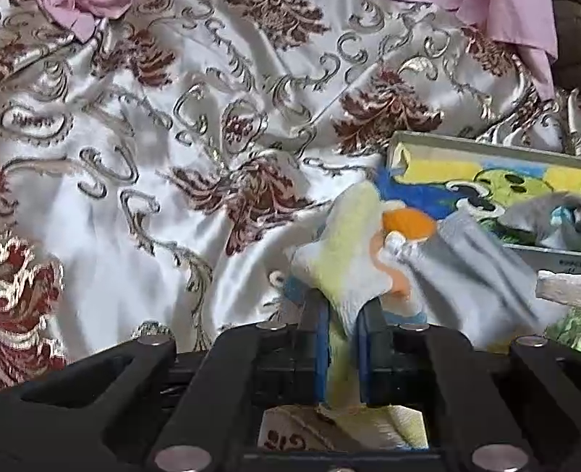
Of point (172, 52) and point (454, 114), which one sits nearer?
point (172, 52)

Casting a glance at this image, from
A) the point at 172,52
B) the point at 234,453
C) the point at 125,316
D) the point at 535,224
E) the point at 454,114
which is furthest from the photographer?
the point at 454,114

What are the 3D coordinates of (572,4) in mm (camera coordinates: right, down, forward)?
(532, -432, 858)

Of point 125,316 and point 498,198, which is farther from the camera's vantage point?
point 498,198

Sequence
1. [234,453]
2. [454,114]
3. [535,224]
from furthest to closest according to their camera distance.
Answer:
[454,114] > [535,224] > [234,453]

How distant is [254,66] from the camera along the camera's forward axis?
0.69 m

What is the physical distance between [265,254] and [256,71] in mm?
363

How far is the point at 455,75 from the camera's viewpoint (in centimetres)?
76.4

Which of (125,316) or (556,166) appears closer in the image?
(125,316)

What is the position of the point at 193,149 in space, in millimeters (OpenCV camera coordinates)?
(-102, -89, 556)

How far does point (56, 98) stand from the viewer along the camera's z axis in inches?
17.58

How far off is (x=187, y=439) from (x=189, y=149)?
49.6 cm

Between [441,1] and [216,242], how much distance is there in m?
0.93

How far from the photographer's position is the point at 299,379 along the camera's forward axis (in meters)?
0.10

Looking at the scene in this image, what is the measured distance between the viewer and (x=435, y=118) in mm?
712

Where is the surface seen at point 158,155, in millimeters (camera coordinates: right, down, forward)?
(-120, -71, 477)

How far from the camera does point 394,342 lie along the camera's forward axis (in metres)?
0.11

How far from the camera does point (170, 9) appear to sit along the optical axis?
0.74 meters

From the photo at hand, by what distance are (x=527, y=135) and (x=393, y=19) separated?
11.51 inches

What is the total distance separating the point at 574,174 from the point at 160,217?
52.5 cm

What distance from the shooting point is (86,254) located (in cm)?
27.6

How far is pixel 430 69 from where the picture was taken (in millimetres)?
755

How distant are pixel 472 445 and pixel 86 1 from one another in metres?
0.82
